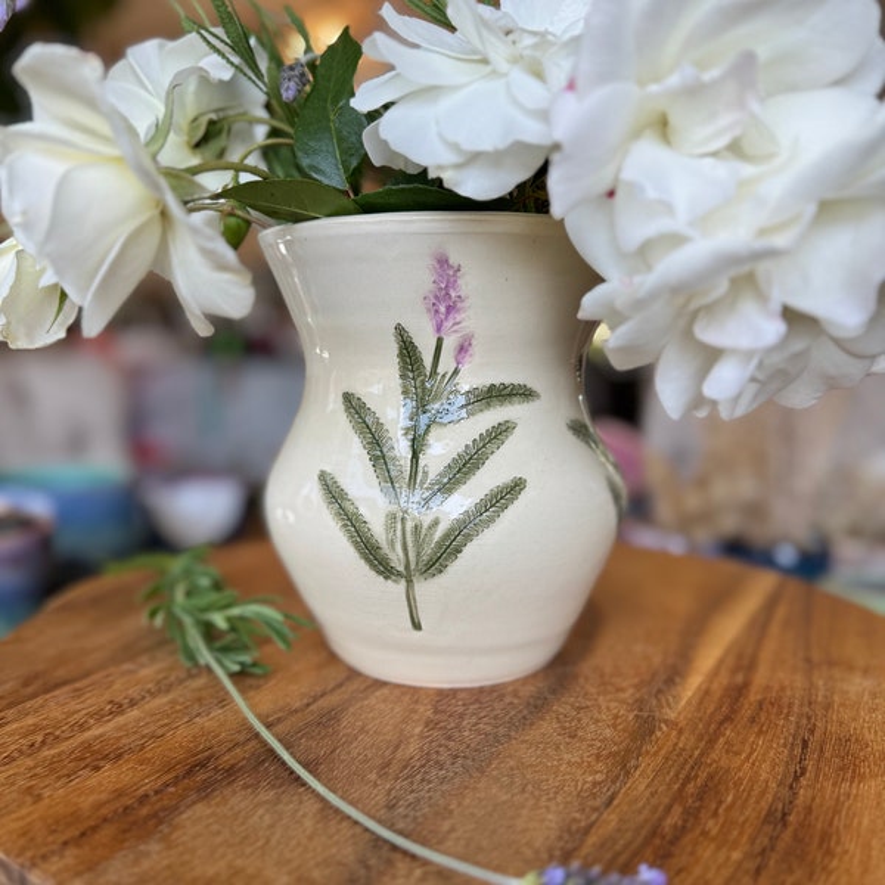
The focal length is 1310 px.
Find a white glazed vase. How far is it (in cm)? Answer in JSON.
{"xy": [438, 443], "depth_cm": 42.8}
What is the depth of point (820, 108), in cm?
36.2
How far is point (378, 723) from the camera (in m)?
0.429
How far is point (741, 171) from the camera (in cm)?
35.6
